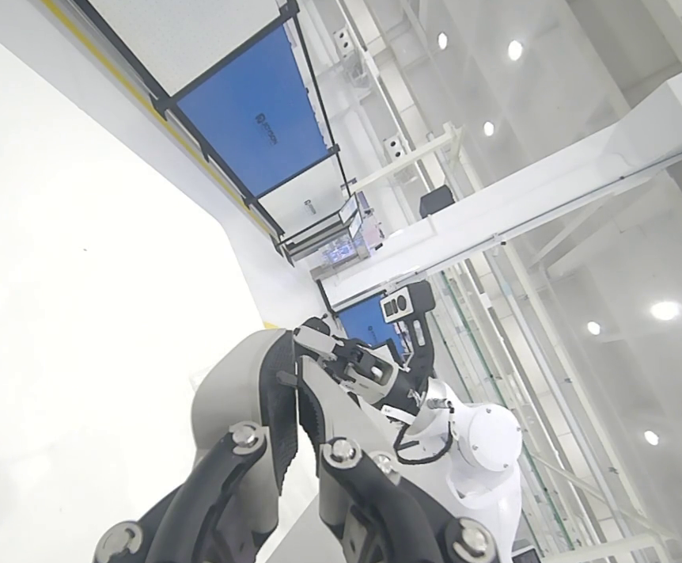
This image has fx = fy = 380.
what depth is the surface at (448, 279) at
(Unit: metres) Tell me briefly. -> 5.77 m from the camera.
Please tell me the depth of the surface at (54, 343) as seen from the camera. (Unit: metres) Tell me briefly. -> That's 0.24 m.
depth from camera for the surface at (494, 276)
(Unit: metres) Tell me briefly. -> About 5.42 m from the camera.
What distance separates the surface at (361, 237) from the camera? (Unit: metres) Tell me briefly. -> Approximately 4.66 m.
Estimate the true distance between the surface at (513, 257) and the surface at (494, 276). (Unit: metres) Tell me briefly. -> The distance is about 0.37 m.
